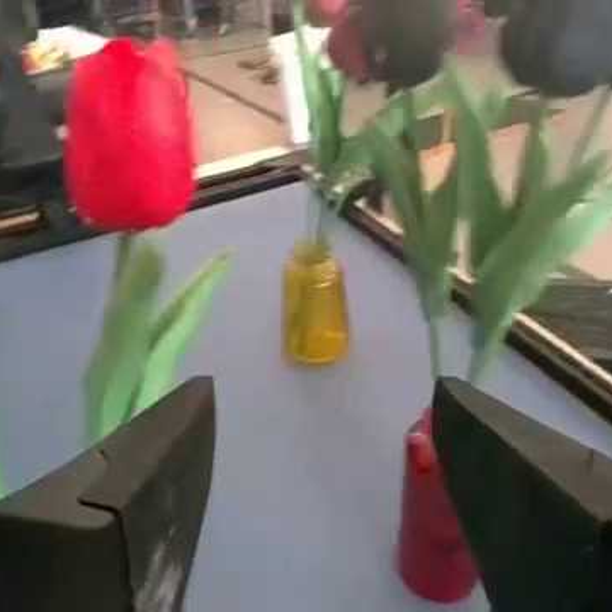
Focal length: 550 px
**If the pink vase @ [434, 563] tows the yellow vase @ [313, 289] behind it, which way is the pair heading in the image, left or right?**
right

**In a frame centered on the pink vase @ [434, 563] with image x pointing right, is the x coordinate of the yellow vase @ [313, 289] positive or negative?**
negative

